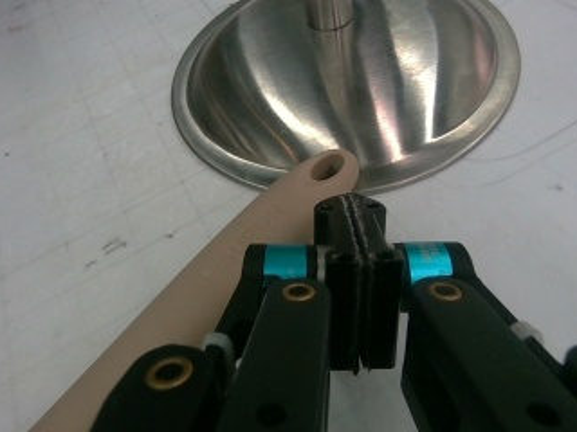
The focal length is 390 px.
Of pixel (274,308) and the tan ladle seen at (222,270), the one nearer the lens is pixel (274,308).
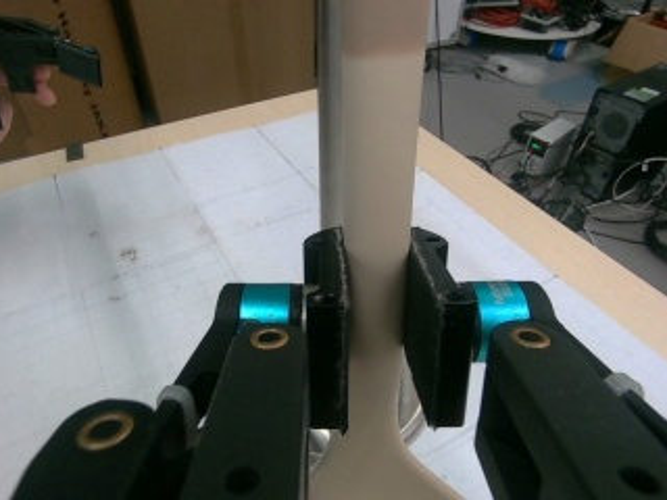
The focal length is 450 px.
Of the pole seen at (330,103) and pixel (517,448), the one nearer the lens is pixel (517,448).
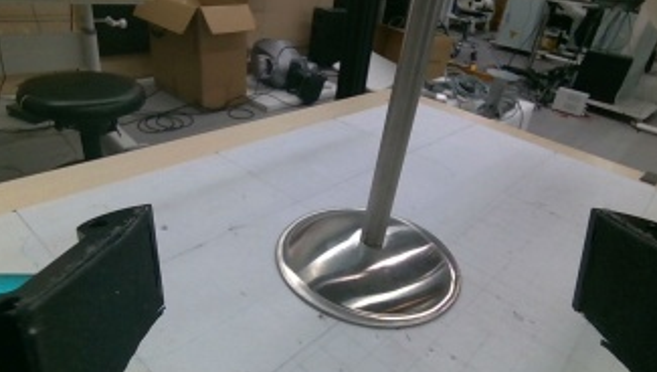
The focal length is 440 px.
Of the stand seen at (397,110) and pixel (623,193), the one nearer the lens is the stand seen at (397,110).
